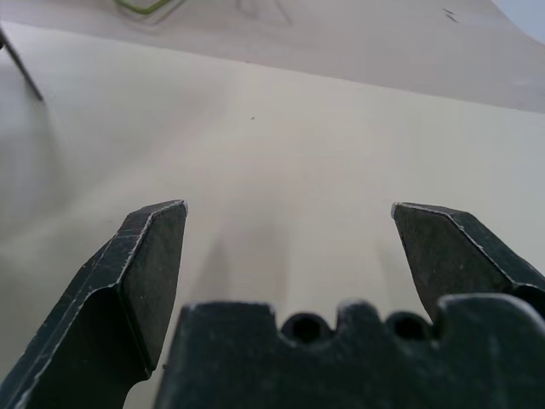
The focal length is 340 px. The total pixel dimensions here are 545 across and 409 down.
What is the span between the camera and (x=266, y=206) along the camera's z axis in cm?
13.6

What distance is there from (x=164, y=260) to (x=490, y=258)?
6.8 centimetres

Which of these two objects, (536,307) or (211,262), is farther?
(211,262)

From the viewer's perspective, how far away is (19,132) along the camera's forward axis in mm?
145

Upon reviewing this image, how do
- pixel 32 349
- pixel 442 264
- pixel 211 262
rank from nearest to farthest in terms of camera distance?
pixel 32 349 → pixel 442 264 → pixel 211 262

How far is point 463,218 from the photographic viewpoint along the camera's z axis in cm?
7.6

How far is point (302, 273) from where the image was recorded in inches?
4.72

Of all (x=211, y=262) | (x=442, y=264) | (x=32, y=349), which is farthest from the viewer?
(x=211, y=262)

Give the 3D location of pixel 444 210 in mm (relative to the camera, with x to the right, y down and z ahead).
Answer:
(44, 2, 82)

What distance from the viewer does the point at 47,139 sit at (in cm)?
14.5

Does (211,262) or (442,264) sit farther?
(211,262)

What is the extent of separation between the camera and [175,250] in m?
0.09

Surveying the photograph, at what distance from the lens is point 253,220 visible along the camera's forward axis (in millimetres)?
130

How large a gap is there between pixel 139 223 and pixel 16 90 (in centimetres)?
13.6

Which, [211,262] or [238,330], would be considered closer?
[238,330]

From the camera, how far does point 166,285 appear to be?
0.08 meters

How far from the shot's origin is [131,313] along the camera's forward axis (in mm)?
61

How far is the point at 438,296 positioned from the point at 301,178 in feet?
0.28

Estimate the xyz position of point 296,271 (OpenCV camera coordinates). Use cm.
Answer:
(1.0, 2.4, 12.0)

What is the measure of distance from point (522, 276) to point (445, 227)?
0.064 ft

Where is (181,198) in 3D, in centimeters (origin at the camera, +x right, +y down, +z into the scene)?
(-3.4, -0.2, 13.1)

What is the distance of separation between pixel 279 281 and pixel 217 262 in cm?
2.3
